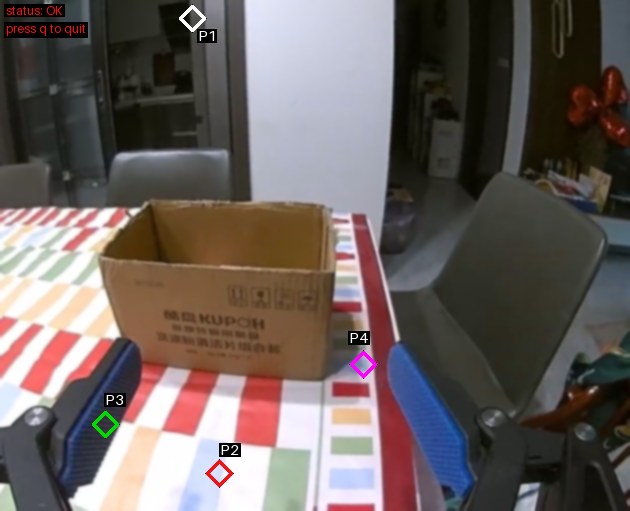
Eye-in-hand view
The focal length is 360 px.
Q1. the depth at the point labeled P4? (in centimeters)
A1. Approx. 41.3 cm.

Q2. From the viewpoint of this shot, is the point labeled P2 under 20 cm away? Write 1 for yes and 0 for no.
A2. 0

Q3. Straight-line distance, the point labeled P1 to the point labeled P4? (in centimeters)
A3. Approx. 171.7 cm.

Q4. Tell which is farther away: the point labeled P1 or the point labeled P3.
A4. The point labeled P1.

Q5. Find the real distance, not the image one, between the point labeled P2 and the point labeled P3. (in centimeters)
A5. Approx. 25.1 cm.

